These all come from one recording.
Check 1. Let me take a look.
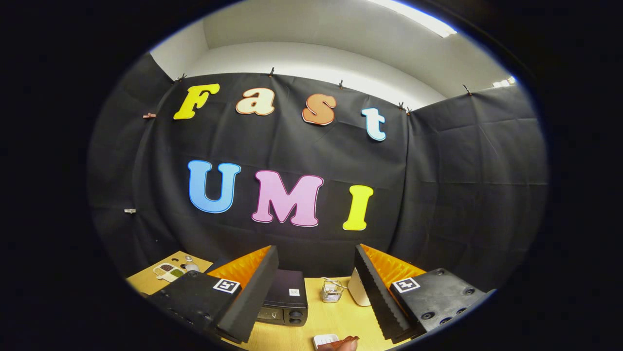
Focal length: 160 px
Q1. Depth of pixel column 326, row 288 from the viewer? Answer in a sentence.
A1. Along the camera's viewing axis, pixel column 326, row 288 is 0.509 m out.

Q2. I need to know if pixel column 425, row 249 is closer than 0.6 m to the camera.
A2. No

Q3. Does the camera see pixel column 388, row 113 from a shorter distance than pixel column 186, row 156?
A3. No

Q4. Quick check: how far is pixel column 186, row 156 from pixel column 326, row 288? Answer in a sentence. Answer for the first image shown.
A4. Taking depth into account, pixel column 186, row 156 and pixel column 326, row 288 are 1.054 m apart.

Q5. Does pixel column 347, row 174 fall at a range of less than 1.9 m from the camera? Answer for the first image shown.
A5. Yes

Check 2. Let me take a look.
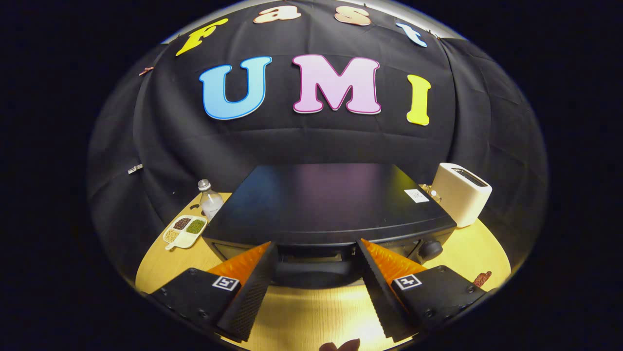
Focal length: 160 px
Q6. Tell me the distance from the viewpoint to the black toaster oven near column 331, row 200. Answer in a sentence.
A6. From where the picture was taken, the black toaster oven near column 331, row 200 is about 0.205 m away.

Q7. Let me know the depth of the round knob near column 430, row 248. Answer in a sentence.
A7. The camera's distance to the round knob near column 430, row 248 comes out to 0.148 m.

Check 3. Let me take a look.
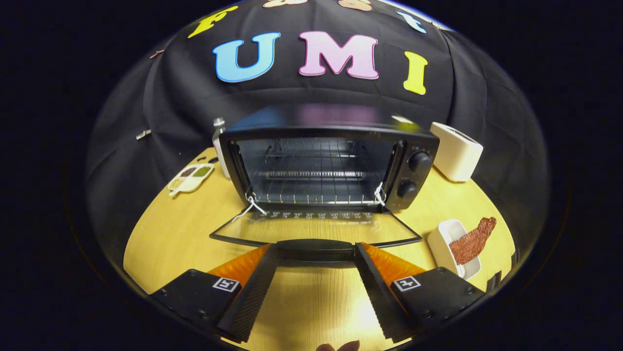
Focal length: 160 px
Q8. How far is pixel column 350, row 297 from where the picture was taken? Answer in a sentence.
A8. The z-distance from the camera to pixel column 350, row 297 is 0.163 m.

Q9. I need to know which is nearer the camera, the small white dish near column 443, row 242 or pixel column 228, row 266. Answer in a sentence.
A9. Of the small white dish near column 443, row 242 and pixel column 228, row 266, the one in front from the camera's view is pixel column 228, row 266.

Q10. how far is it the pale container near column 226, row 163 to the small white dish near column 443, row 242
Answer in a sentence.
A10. The 3D distance between the pale container near column 226, row 163 and the small white dish near column 443, row 242 comes to 0.367 m.

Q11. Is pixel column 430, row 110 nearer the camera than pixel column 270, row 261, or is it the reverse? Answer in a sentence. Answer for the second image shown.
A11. Of pixel column 430, row 110 and pixel column 270, row 261, nearest the camera position is pixel column 270, row 261.

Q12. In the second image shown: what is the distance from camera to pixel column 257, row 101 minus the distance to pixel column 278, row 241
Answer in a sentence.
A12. The additional distance from the camera to pixel column 257, row 101, beyond pixel column 278, row 241, is 0.371 m.

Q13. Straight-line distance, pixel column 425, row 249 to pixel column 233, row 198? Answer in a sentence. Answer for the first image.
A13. Measured point to point, pixel column 425, row 249 and pixel column 233, row 198 are 1.215 m apart.

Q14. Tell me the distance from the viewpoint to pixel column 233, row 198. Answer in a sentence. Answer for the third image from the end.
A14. Pixel column 233, row 198 sits 0.737 m from the camera.

